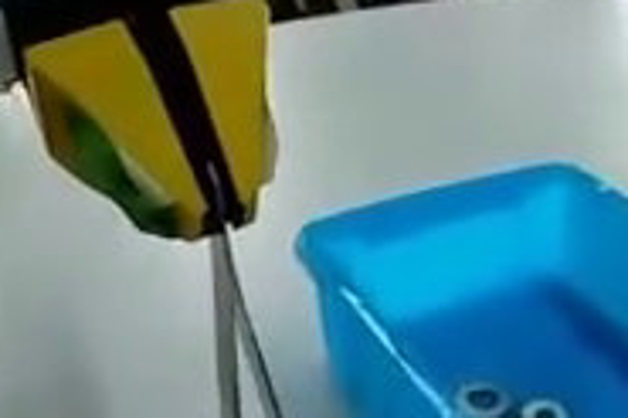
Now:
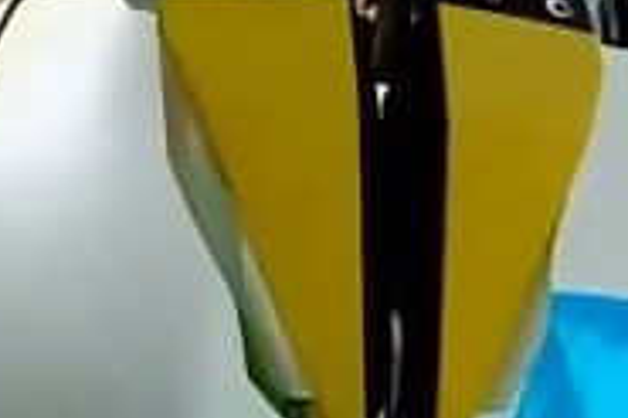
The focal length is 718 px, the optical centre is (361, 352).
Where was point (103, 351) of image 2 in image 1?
[3, 388]
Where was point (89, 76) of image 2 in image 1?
out of view
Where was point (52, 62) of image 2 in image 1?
out of view
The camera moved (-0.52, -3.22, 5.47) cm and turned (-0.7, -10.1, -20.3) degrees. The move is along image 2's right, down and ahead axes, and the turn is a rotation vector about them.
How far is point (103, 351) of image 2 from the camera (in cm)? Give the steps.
In image 1: (3, 388)
Lens distortion: too large to triangulate
Estimated depth: about 23.9 cm
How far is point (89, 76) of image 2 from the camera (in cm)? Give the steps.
In image 1: out of view, so can't triangulate
Estimated depth: about 45.8 cm
